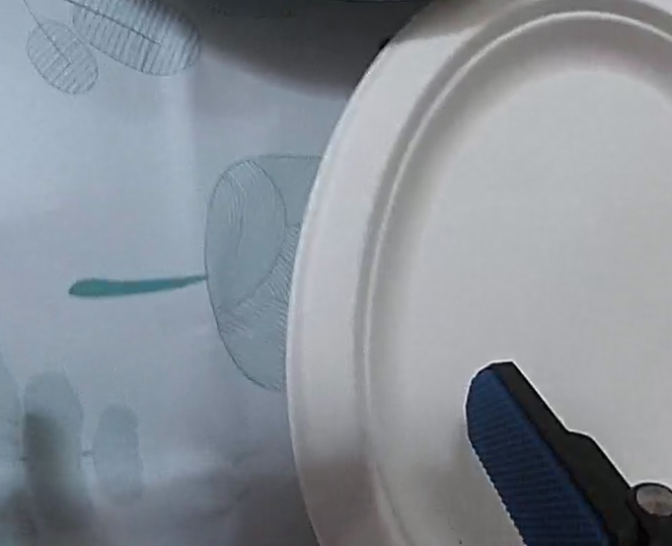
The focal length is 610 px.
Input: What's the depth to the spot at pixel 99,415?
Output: Approx. 12.0 centimeters.
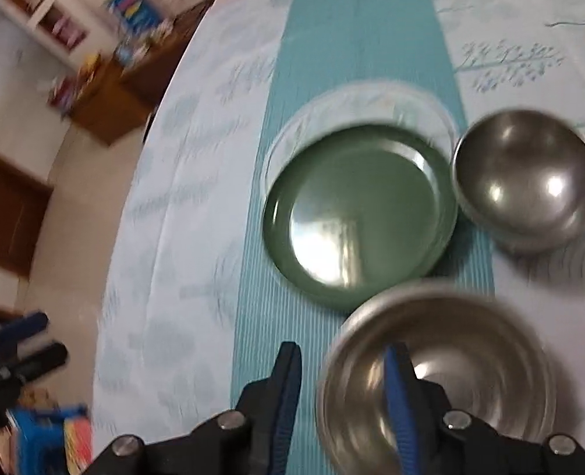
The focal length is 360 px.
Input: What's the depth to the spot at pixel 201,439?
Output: Approx. 7.1 centimeters.
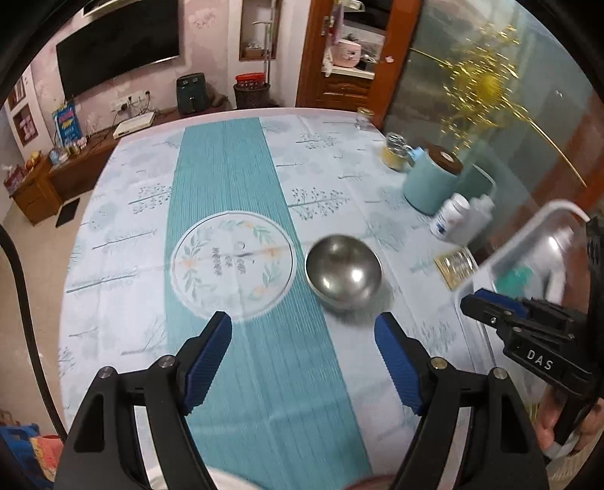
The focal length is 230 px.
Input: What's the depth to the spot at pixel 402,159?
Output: Approx. 51.7 centimeters.
